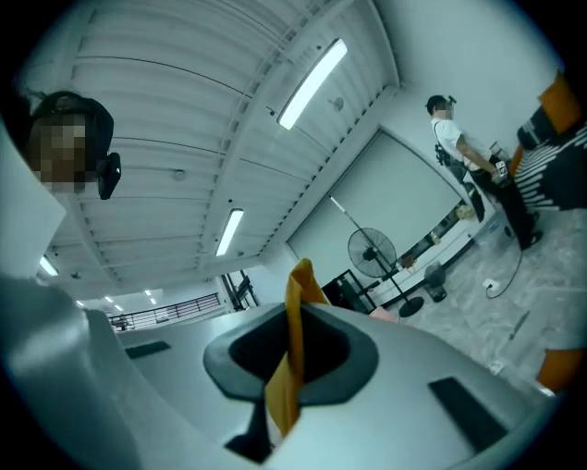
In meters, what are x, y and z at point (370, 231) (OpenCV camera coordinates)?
(1.120, -0.044, 1.875)

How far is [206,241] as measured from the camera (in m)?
2.508

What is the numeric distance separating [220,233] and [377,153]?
3.485 m

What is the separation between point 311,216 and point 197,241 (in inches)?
101.83

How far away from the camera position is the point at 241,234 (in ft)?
10.026

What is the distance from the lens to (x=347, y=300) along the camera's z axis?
216.4cm

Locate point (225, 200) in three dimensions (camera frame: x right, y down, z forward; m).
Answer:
(-1.088, -0.549, 2.040)

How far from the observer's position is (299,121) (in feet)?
5.203

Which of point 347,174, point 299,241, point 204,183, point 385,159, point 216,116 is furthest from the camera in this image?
point 299,241

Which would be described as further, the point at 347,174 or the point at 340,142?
the point at 347,174

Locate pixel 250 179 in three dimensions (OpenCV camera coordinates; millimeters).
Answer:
(-658, -863, 2003)

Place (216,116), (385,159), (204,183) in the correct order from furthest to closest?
1. (385,159)
2. (204,183)
3. (216,116)

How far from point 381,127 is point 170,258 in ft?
16.206

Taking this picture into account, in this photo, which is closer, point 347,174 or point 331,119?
point 331,119

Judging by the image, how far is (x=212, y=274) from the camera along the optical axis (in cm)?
312.9

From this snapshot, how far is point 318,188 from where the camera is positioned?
2.850 meters

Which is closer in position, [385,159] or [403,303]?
[403,303]

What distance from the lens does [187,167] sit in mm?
1310

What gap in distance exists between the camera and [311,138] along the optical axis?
193.0 centimetres

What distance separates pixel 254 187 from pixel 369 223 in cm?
220.0

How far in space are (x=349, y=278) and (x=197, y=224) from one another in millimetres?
2856

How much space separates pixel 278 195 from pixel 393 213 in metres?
2.193

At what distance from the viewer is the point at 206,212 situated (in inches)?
79.79
